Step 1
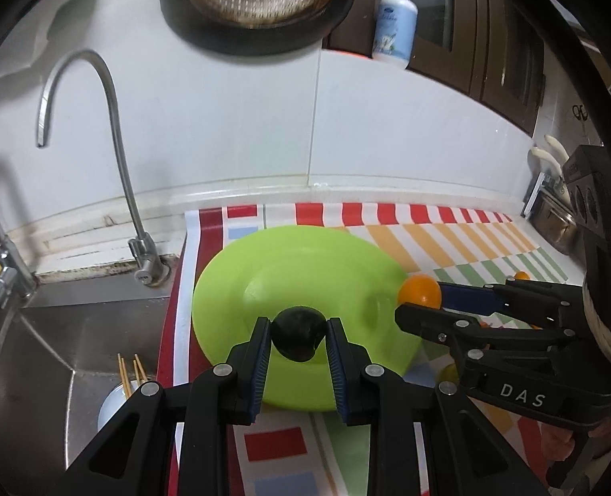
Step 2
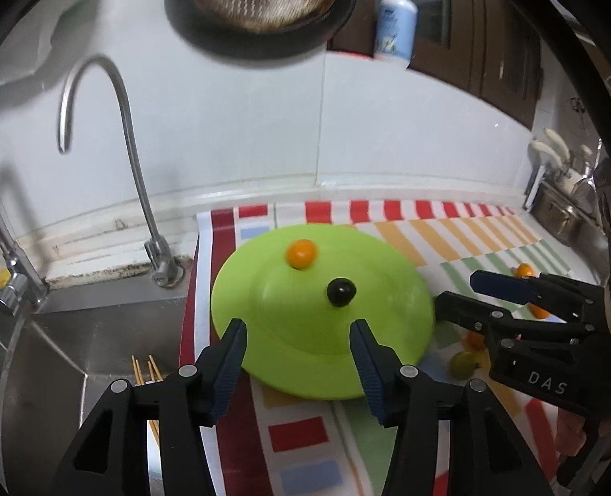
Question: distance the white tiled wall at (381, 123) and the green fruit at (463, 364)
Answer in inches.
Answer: 13.1 inches

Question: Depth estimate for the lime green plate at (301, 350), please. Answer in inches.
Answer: 7.6 inches

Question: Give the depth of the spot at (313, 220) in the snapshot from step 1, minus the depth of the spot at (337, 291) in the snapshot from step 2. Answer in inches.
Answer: 5.3 inches

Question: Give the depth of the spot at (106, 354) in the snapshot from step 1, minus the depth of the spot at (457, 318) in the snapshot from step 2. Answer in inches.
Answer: 3.0 inches

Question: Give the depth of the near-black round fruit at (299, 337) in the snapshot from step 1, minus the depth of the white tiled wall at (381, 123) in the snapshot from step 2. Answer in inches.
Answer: -8.5 inches

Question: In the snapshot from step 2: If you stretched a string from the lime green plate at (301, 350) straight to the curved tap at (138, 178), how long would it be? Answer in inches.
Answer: 8.8 inches

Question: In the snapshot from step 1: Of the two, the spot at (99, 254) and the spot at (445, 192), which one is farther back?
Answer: the spot at (445, 192)

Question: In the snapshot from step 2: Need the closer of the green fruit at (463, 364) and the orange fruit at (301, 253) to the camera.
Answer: the green fruit

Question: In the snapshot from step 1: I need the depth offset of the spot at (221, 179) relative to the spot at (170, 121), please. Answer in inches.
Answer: 2.9 inches

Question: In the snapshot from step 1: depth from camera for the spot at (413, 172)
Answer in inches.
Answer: 15.4 inches

